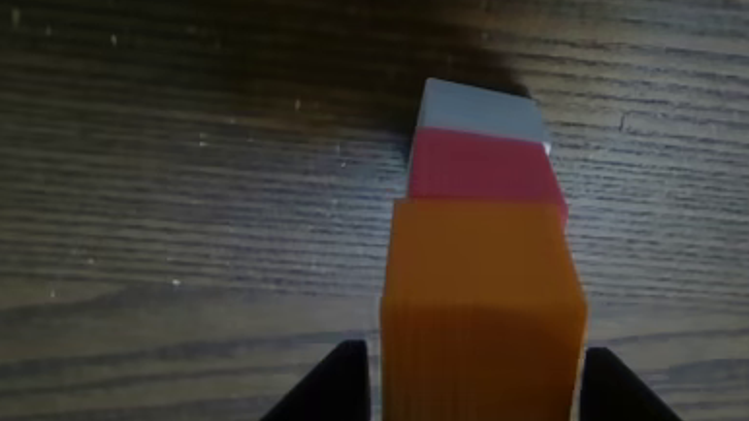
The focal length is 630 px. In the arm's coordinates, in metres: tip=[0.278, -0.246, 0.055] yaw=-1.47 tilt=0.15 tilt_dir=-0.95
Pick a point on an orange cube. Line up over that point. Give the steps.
Orange cube: at (482, 305)
Where the gripper would land: (467, 383)
Error right in the image ≈ 0.001 m
Error up in the image ≈ 0.022 m
Image right, in the arm's axes = (cos(yaw), sin(yaw)) = (cos(-1.47), sin(-1.47)) = (0.101, -0.995)
Image up, in the arm's axes = (-sin(yaw), cos(yaw)) = (0.995, 0.101)
Move = error right × image right + error up × image up = 0.001 × (0.101, -0.995) + 0.022 × (0.995, 0.101) = (0.022, 0.001) m
New position = tip + move = (0.278, -0.246) + (0.022, 0.001) = (0.300, -0.245) m
Distance to move = √(0.022² + 0.001²) = 0.022 m
Lined up before the move (within 0.02 m)? 0.022 ≥ 0.02, so no
